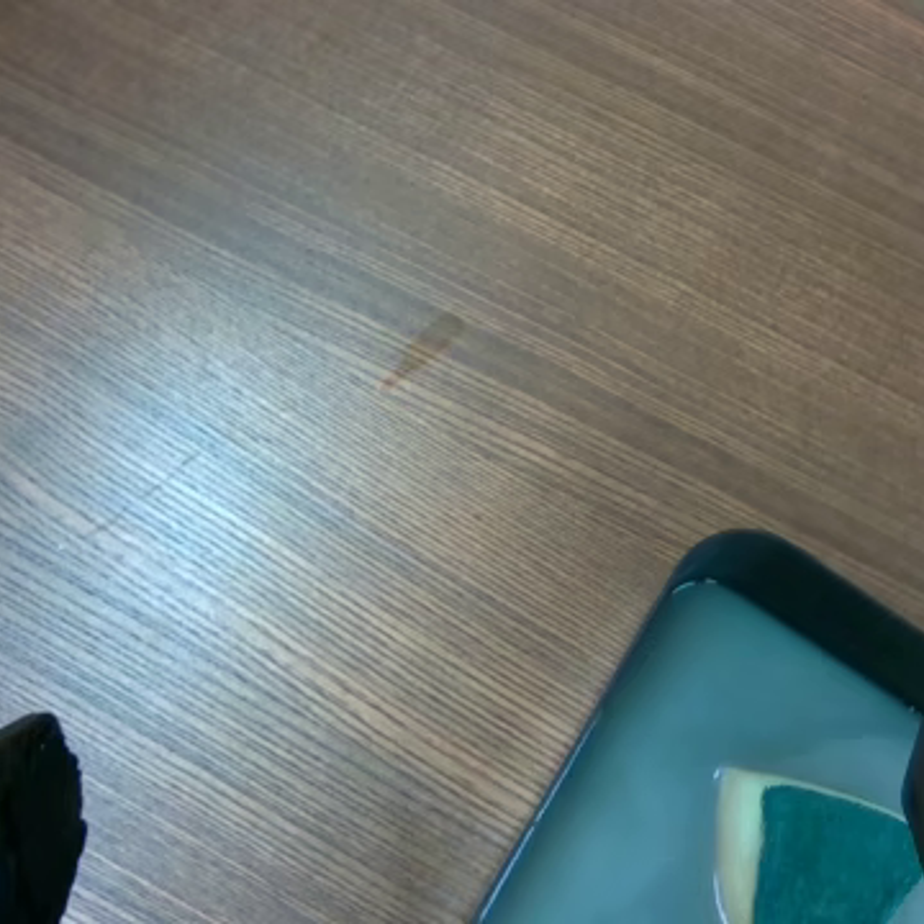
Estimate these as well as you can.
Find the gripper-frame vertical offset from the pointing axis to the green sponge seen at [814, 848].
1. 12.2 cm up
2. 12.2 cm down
2. 12.2 cm down
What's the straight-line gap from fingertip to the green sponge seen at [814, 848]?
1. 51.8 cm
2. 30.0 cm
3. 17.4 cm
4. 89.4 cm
3. 17.4 cm
